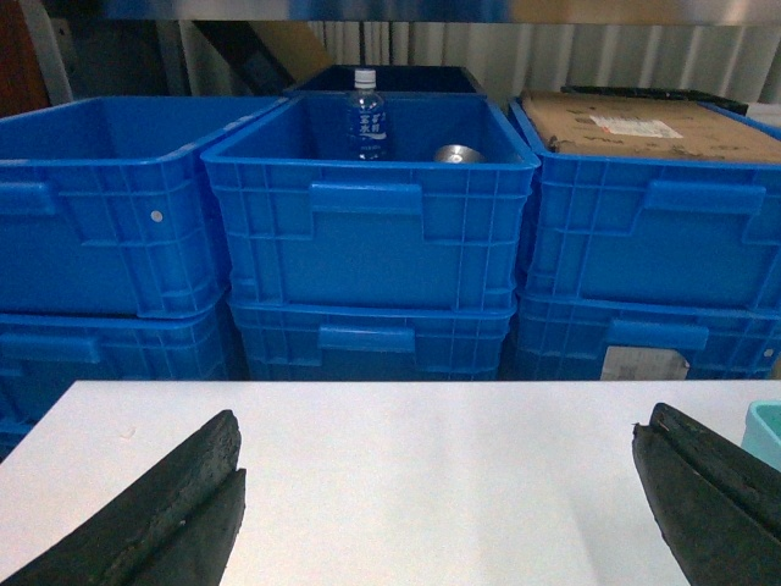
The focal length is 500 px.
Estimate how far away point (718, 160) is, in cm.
48.8
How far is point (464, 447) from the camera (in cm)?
42.9
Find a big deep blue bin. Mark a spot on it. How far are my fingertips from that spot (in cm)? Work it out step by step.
Where the fingertips would meet: pixel (444, 417), depth ≈ 10.0 cm
Big deep blue bin: pixel (408, 231), depth ≈ 47.5 cm
Ahead = object depth - fingertip depth = 47.5 - 10.0 = 37.5 cm
Right of the fingertips ≈ -0.2 cm
Down from the fingertips ≈ -9.4 cm
Distance = sqrt(ahead^2 + right^2 + down^2) = sqrt(37.5^2 + (-0.2)^2 + (-9.4)^2) = 38.7 cm
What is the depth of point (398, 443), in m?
0.433
